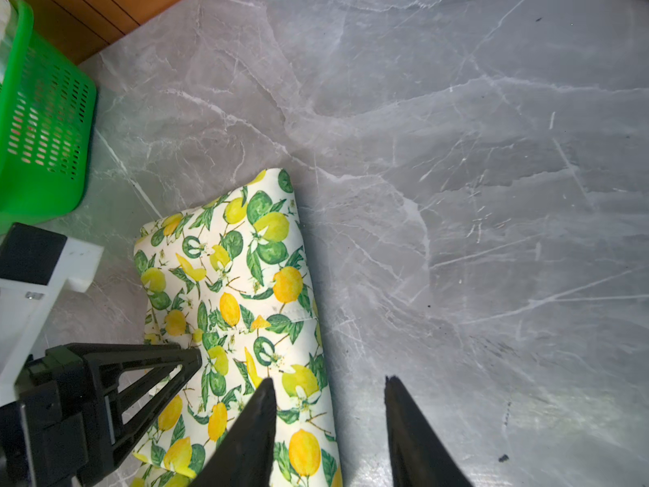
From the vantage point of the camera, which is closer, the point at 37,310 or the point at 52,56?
the point at 37,310

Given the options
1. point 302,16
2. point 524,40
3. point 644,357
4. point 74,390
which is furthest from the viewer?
point 302,16

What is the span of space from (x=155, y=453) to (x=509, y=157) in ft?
1.14

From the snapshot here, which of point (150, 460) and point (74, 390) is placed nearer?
point (74, 390)

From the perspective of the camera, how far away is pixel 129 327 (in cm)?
30.3

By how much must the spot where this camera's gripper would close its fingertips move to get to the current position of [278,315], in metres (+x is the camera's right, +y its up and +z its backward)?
(-0.035, 0.002, -0.096)

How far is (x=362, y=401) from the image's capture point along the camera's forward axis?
198 mm

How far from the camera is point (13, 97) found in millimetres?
297

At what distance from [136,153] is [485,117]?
0.39 metres

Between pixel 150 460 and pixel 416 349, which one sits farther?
pixel 150 460

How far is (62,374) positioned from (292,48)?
308 mm

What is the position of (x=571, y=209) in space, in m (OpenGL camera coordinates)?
(0.155, 0.020, -0.167)

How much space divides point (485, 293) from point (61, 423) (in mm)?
256

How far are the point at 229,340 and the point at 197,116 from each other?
243 mm

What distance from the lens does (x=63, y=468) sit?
151mm

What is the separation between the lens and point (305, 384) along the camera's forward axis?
0.601ft

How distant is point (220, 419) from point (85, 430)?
3.28 inches

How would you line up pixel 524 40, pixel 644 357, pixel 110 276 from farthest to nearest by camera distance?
pixel 110 276
pixel 524 40
pixel 644 357

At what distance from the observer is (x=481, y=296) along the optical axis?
0.586ft

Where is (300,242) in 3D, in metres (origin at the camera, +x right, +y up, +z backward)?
(-0.018, 0.001, -0.210)

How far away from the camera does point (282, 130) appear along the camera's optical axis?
266 mm

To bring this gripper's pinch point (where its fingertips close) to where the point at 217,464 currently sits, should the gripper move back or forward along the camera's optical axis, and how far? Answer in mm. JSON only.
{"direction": "back", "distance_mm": 33}

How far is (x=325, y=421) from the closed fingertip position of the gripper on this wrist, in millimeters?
106

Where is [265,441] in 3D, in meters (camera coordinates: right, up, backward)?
(-0.017, -0.053, -0.080)

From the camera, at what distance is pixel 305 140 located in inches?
10.01

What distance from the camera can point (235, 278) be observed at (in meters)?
0.21

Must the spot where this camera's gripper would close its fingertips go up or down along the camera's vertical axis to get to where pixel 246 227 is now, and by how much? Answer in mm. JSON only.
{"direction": "up", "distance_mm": 61}
